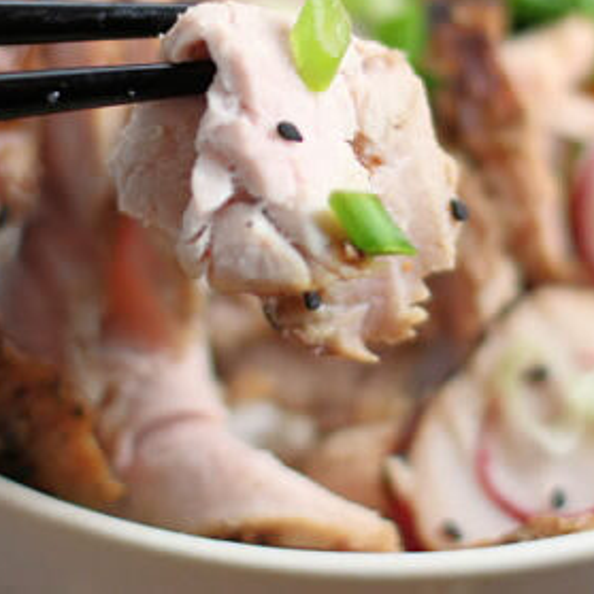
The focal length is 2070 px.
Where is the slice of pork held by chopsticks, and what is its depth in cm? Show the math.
Pixel: (288, 177)
Edges: (165, 54), (424, 314)
Span in the image = sqrt((424 - 165)**2 + (314 - 54)**2) = 367 px
Physical span ~ 4.2 cm
Depth = focal length * physical span / span in the image = 2070 * 4.2 / 367 = 23.7 cm
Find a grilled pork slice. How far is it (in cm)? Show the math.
Pixel: (169, 397)
Edges: (33, 231), (292, 546)
Span in the image = sqrt((292 - 33)**2 + (546 - 231)**2) = 408 px
Physical span ~ 5.4 cm
Depth = focal length * physical span / span in the image = 2070 * 5.4 / 408 = 27.4 cm
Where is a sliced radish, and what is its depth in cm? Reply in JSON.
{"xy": [565, 471], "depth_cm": 27.6}
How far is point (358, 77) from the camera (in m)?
0.242
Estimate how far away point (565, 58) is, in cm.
33.0
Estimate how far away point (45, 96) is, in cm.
23.5
